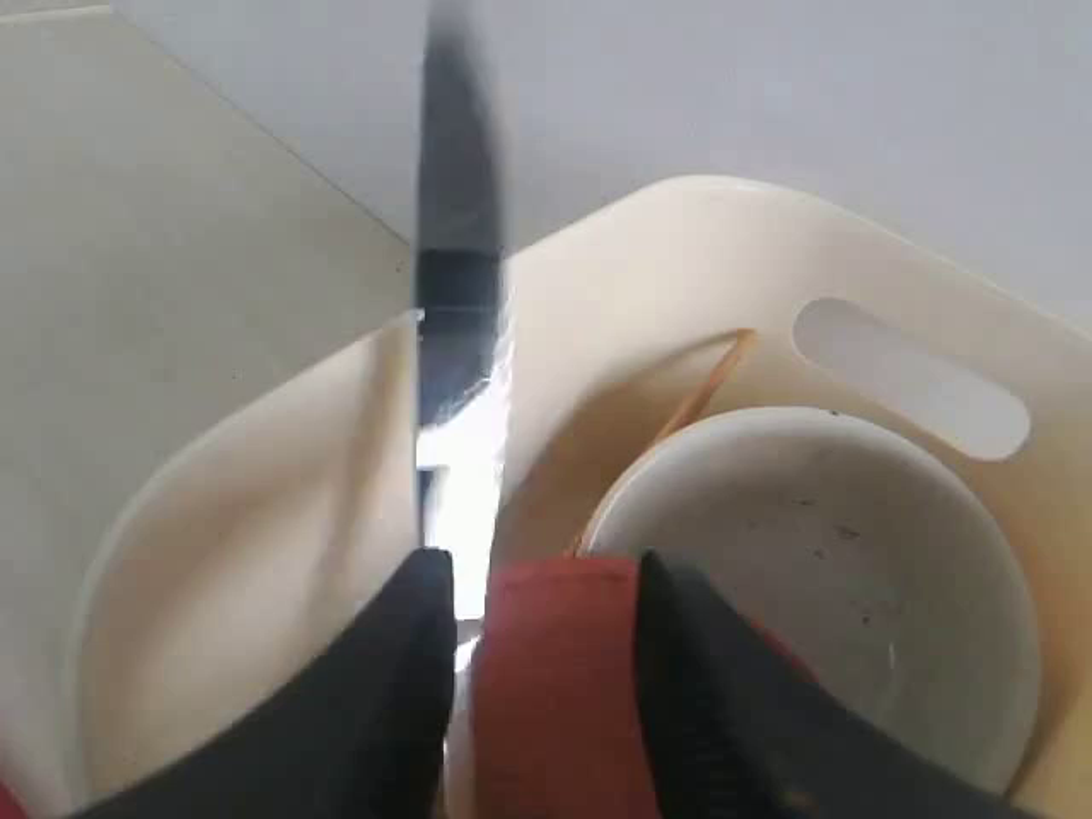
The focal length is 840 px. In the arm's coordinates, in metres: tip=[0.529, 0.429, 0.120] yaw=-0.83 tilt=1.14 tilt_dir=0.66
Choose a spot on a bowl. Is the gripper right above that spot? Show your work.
Bowl: at (821, 579)
Going straight down, the gripper lands: below the image
Gap right in the image ≈ 0.115 m
Gap up in the image ≈ 0.087 m
Image right, in the arm's axes = (cos(yaw), sin(yaw)) = (cos(-0.83), sin(-0.83)) = (0.675, -0.738)
Image up, in the arm's axes = (-sin(yaw), cos(yaw)) = (0.738, 0.675)
Move = gap right * image right + gap up * image up = 0.115 * (0.675, -0.738) + 0.087 * (0.738, 0.675) = (0.142, -0.026) m
Target = tip + move = (0.529, 0.429) + (0.142, -0.026) = (0.671, 0.403) m
Length of the move = sqrt(0.142^2 + (-0.026)^2) = 0.144 m
Lined up (within 0.02 m)? 0.144 >= 0.02, so no
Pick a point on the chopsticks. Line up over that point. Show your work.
Chopsticks: at (698, 396)
Going straight down, the gripper lands: below the image
Gap right in the image ≈ 0.074 m
Gap up in the image ≈ 0.143 m
Image right, in the arm's axes = (cos(yaw), sin(yaw)) = (cos(-0.83), sin(-0.83)) = (0.675, -0.738)
Image up, in the arm's axes = (-sin(yaw), cos(yaw)) = (0.738, 0.675)
Move = gap right * image right + gap up * image up = 0.074 * (0.675, -0.738) + 0.143 * (0.738, 0.675) = (0.155, 0.042) m
Target = tip + move = (0.529, 0.429) + (0.155, 0.042) = (0.684, 0.471) m
Length of the move = sqrt(0.155^2 + 0.042^2) = 0.161 m
Lined up before the move (within 0.02 m)? 0.161 >= 0.02, so no
